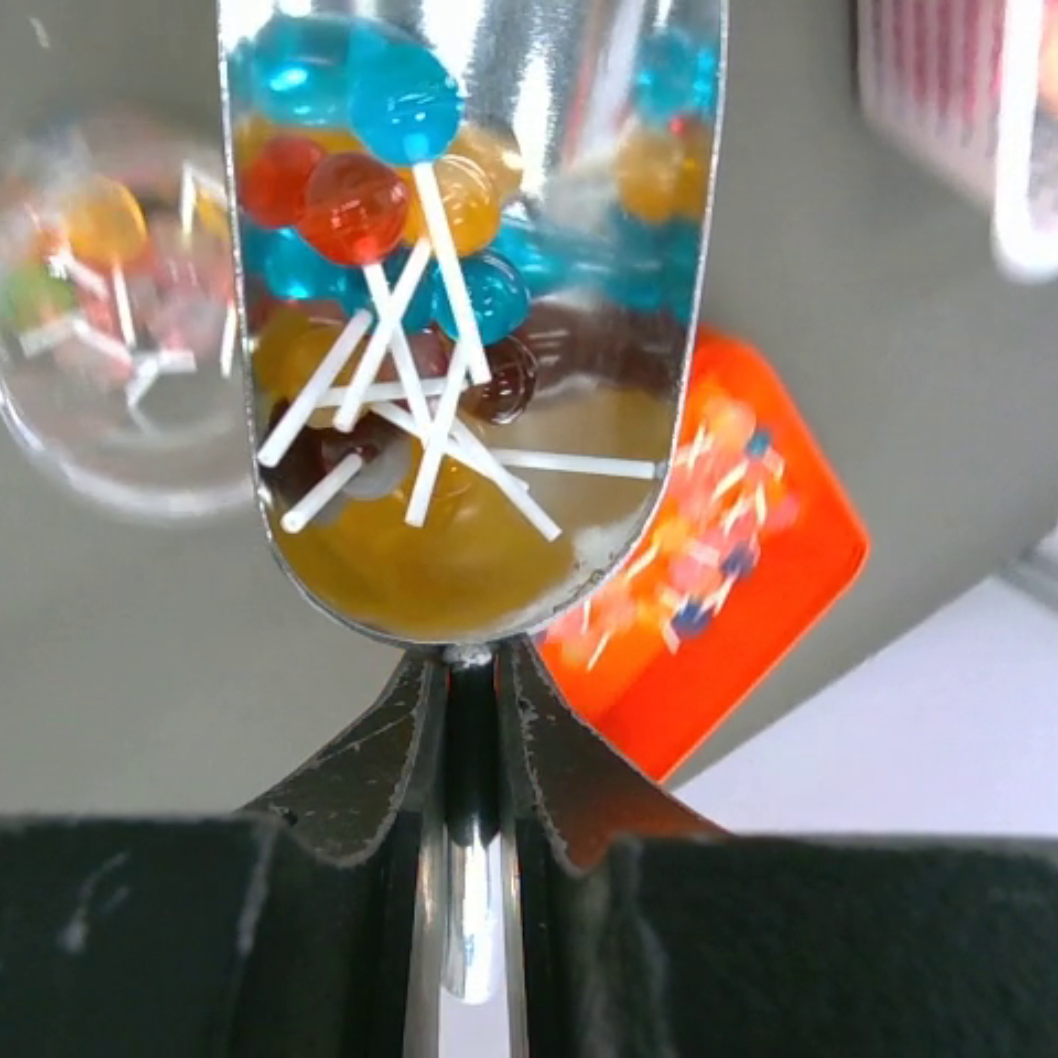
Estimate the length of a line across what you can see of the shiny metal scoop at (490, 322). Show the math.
Physical size ~ 5.7 cm
Edge pixels: (250, 322), (691, 322)
Size in the image = 691 - 250 = 441 px
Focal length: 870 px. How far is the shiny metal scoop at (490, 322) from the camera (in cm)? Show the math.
Distance from the camera = focal length * physical size / size in the image = 870 * 5.7 / 441 = 11.2 cm
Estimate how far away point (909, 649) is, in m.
0.657
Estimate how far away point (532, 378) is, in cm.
11.4
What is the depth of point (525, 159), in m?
0.103
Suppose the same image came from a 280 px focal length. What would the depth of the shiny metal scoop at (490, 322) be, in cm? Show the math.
Distance from the camera = focal length * physical size / size in the image = 280 * 5.7 / 441 = 3.6 cm
